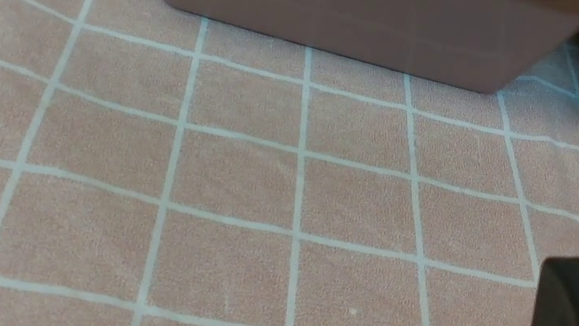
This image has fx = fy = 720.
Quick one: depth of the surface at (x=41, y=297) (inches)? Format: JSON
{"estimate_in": 8.5}
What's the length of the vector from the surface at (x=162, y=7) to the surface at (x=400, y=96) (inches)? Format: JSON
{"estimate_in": 4.4}
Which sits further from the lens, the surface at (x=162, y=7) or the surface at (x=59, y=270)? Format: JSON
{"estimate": "surface at (x=162, y=7)"}
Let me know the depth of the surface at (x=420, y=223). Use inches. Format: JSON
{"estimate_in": 10.9}
